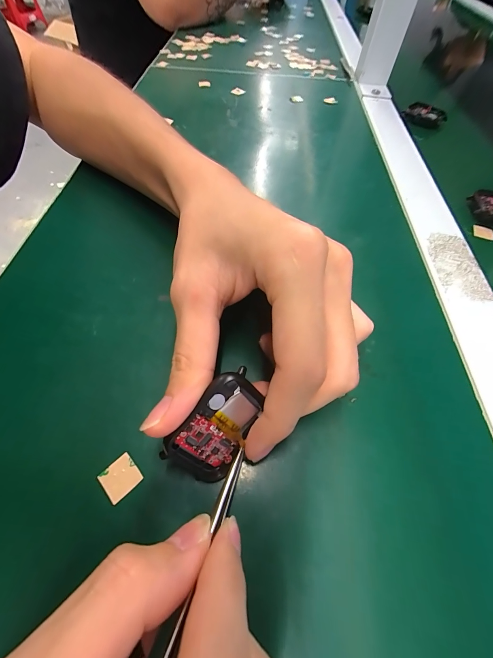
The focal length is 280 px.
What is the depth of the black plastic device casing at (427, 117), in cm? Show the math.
Opposite edges: (403, 110), (443, 123)
Real span ~ 5.2 cm
Span in the image = sqrt((443 - 403)**2 + (123 - 110)**2) = 42 px
Depth = focal length * real span / span in the image = 280 * 5.2 / 42 = 34.7 cm
